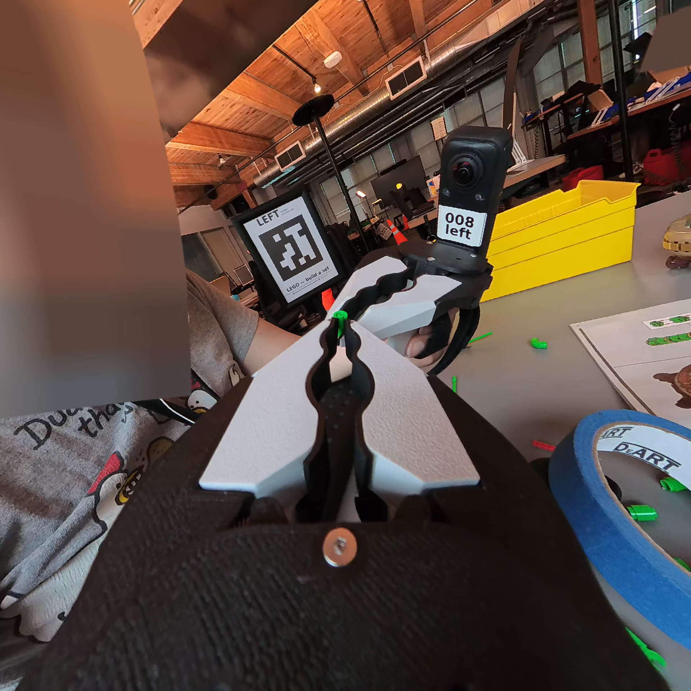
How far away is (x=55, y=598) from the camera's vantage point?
0.687 ft

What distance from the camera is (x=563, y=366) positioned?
29.4 cm

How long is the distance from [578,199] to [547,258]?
22.0 cm

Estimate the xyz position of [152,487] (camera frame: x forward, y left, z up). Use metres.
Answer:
(0.063, 0.042, -0.031)

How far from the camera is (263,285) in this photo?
2505 mm

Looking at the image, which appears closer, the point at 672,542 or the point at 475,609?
the point at 475,609

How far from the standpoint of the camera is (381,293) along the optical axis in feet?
0.68

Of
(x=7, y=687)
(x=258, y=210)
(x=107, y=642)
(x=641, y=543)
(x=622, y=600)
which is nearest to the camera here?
(x=107, y=642)

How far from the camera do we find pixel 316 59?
4.59 meters

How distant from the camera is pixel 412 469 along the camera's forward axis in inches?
2.63

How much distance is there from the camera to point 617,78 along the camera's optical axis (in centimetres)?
215.5

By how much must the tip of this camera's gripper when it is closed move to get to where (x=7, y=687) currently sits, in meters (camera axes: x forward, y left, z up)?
(0.028, 0.209, -0.226)

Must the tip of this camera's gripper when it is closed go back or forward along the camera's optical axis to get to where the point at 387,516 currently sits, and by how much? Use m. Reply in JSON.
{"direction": "forward", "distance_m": 0.074}

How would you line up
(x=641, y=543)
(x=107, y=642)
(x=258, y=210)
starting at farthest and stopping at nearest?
1. (x=258, y=210)
2. (x=641, y=543)
3. (x=107, y=642)

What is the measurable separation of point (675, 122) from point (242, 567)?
3759 mm

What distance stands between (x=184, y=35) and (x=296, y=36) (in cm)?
208.9

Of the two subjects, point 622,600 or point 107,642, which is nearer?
point 107,642

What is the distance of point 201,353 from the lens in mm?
384

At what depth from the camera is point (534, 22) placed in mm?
4725

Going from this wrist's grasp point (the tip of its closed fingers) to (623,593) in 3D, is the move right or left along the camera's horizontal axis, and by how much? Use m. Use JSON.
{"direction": "right", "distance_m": 0.113}

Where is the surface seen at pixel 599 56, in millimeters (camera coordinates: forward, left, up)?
(4484, -3927, 4473)

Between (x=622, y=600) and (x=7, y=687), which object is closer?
(x=622, y=600)

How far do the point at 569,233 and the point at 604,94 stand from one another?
15.197 ft

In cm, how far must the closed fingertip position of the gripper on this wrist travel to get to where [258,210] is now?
82.6

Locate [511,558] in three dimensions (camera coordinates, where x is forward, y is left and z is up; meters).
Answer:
(0.049, -0.028, -0.036)

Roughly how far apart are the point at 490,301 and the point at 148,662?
1.804ft

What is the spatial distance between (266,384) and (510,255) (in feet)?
1.58
